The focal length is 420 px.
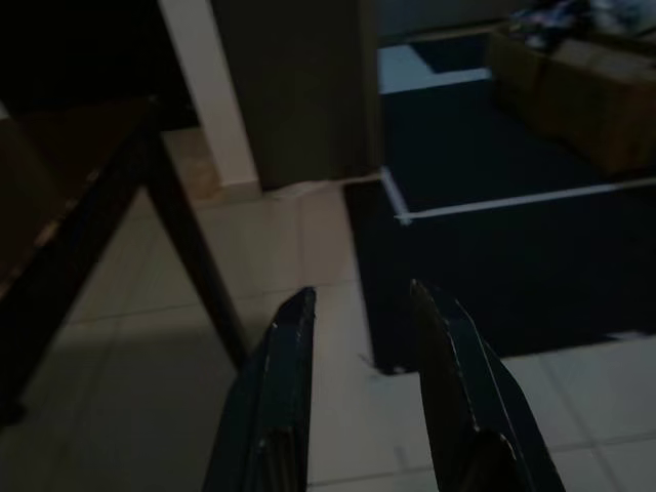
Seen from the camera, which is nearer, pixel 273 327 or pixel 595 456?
pixel 273 327

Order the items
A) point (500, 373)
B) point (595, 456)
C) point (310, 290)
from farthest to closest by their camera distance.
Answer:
point (595, 456), point (310, 290), point (500, 373)

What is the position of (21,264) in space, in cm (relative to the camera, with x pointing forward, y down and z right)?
(33.2, 1.4, -24.6)

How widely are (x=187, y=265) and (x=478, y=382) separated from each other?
71.1 centimetres

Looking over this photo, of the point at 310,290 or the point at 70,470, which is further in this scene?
the point at 70,470

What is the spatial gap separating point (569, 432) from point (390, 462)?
0.36m

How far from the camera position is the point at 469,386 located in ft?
0.23

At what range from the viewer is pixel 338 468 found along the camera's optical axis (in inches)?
32.54

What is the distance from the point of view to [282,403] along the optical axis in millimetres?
69

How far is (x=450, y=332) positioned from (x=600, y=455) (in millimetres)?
937

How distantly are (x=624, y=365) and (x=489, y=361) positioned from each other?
41.80 inches

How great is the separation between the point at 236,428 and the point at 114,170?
0.50 metres

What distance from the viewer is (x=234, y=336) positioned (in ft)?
2.77

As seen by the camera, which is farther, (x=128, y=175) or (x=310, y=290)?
(x=128, y=175)

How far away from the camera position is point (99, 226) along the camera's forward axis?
455 mm

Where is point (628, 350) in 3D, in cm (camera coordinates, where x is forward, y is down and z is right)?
(94.1, 22.9, 66.4)

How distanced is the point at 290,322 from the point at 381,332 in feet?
3.30

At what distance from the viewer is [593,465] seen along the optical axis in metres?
0.78

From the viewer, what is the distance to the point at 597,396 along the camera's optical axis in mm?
873

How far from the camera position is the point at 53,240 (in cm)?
37.3

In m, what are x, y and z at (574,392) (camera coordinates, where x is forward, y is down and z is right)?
(0.886, 0.304, 0.511)

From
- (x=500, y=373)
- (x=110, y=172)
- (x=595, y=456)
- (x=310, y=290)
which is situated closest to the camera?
(x=500, y=373)

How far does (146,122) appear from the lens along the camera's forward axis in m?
0.57
